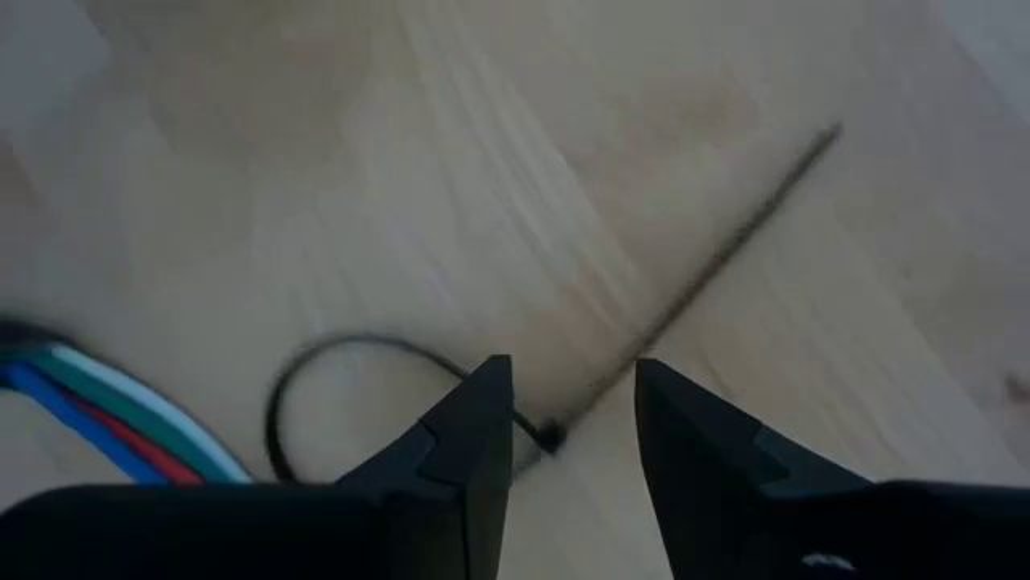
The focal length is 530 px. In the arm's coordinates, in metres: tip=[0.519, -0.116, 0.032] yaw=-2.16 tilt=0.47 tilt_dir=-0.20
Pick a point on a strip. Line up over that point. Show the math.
Strip: pixel (554, 434)
Going straight down, the gripper lands at: (575, 371)
Error right in the picture ~ -0.006 m
Error up in the picture ~ -0.017 m
Picture right, in the arm's axes = (cos(yaw), sin(yaw)) = (cos(-2.16), sin(-2.16)) = (-0.556, -0.831)
Picture up, in the arm's axes = (-sin(yaw), cos(yaw)) = (0.831, -0.556)
Move = error right * picture right + error up * picture up = -0.006 * (-0.556, -0.831) + (-0.017) * (0.831, -0.556) = (-0.011, 0.014) m
Target = tip + move = (0.519, -0.116) + (-0.011, 0.014) = (0.508, -0.102) m
Distance to move = sqrt((-0.011)**2 + 0.014**2) = 0.018 m
Lined up already (within 0.02 m)? 0.018 < 0.02, so yes
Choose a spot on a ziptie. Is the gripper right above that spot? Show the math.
Ziptie: pixel (745, 234)
Going straight down, the gripper lands at: (575, 371)
Error right in the picture ~ 0.041 m
Error up in the picture ~ 0.034 m
Picture right, in the arm's axes = (cos(yaw), sin(yaw)) = (cos(-2.16), sin(-2.16)) = (-0.556, -0.831)
Picture up, in the arm's axes = (-sin(yaw), cos(yaw)) = (0.831, -0.556)
Move = error right * picture right + error up * picture up = 0.041 * (-0.556, -0.831) + 0.034 * (0.831, -0.556) = (0.005, -0.053) m
Target = tip + move = (0.519, -0.116) + (0.005, -0.053) = (0.524, -0.169) m
Distance to move = sqrt(0.005**2 + (-0.053)**2) = 0.053 m
Lined up (within 0.02 m)? 0.053 >= 0.02, so no
